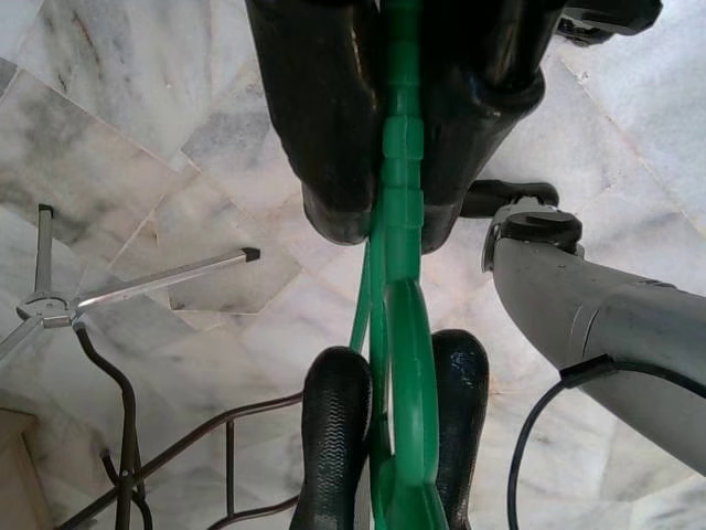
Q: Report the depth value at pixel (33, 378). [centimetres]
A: 108.0
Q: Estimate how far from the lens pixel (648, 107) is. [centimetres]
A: 67.0
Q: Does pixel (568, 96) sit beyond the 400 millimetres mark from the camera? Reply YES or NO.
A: YES
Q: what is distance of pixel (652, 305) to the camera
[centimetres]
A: 23.3
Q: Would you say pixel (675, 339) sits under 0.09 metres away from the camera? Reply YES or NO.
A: NO
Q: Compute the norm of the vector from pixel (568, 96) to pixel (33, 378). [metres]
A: 1.321
